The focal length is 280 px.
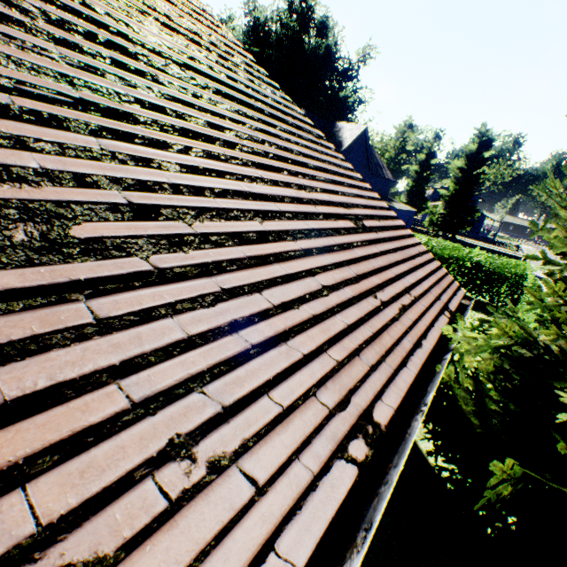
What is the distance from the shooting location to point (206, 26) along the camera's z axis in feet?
11.7

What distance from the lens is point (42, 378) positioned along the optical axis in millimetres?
1005

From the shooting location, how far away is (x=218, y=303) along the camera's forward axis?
5.46 feet

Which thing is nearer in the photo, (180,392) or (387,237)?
(180,392)

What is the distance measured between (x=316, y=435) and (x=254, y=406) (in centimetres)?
47

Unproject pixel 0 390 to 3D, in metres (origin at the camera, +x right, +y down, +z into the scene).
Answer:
(-0.92, 0.35, 0.92)

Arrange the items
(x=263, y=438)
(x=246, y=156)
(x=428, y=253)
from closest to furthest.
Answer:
1. (x=263, y=438)
2. (x=246, y=156)
3. (x=428, y=253)

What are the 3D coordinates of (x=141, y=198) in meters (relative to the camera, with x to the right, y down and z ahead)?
(-0.83, -0.49, 1.65)

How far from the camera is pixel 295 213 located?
279 cm

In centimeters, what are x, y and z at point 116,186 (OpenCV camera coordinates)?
(-93, -54, 158)

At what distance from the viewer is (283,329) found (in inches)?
75.5

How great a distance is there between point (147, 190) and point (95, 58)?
1115 mm

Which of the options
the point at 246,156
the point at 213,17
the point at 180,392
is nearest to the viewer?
the point at 180,392

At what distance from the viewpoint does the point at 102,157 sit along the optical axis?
161 cm

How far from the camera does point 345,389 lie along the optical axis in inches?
80.7

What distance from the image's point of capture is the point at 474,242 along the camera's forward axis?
52281 millimetres

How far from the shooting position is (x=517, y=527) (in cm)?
402

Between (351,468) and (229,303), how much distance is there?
4.13ft

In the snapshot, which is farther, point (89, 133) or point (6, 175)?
point (89, 133)

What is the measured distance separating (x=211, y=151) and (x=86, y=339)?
1.79 metres

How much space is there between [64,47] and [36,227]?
1.44 meters

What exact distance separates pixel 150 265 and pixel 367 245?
2.82m

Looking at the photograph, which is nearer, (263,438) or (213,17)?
(263,438)
